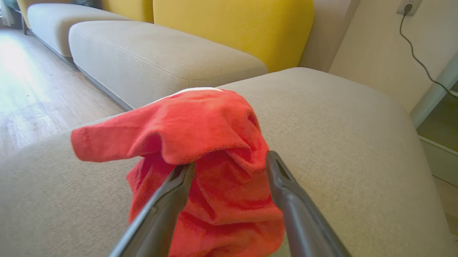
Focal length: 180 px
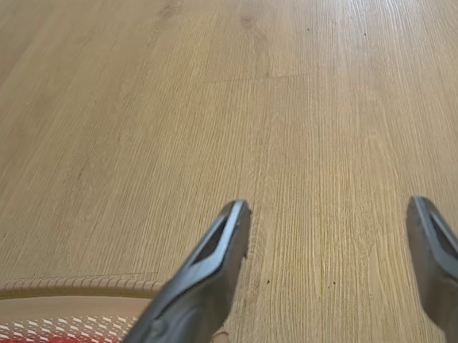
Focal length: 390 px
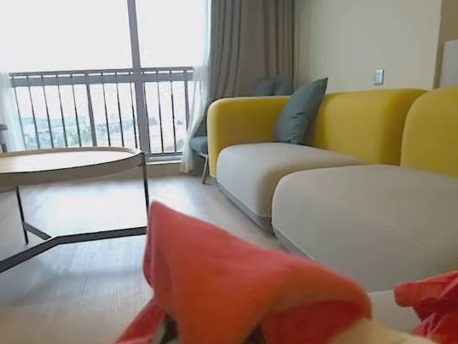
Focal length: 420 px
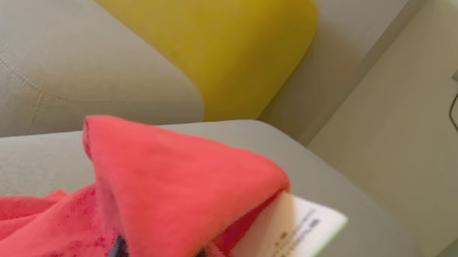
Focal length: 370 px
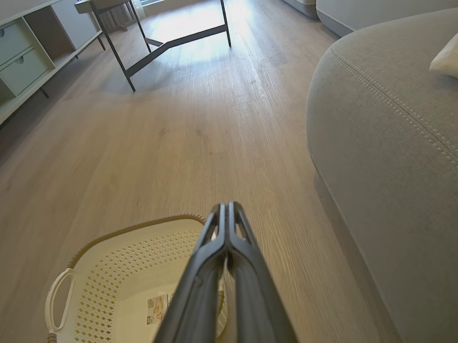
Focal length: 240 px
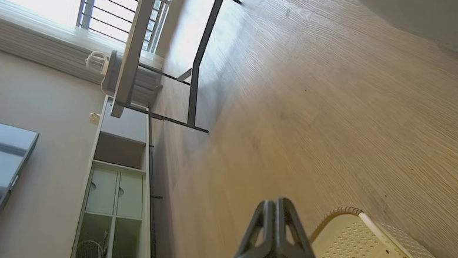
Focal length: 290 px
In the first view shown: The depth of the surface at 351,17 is 887 millimetres.
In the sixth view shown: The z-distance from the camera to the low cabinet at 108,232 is 1625 millimetres.
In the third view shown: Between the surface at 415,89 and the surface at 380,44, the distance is 754 millimetres.
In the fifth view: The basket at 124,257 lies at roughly 498 millimetres from the camera.
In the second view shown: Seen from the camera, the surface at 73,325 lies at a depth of 337 millimetres.
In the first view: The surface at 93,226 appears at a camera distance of 131 millimetres.
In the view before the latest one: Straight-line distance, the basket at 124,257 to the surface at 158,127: 676 millimetres.
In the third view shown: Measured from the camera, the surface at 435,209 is 1076 millimetres away.
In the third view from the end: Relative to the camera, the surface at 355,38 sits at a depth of 1039 millimetres.
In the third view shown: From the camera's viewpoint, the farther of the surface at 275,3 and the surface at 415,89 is the surface at 275,3.
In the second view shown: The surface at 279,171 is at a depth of 503 millimetres.
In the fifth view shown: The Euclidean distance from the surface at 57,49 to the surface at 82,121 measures 960 millimetres.
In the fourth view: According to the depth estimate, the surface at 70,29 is 604 millimetres from the camera.
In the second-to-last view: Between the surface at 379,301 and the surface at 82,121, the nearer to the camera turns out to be the surface at 379,301.
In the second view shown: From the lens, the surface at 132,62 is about 726 millimetres away.
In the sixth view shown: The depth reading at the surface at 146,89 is 3557 millimetres.
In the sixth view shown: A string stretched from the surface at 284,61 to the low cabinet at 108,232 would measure 1281 millimetres.
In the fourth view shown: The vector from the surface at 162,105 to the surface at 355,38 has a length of 607 millimetres.
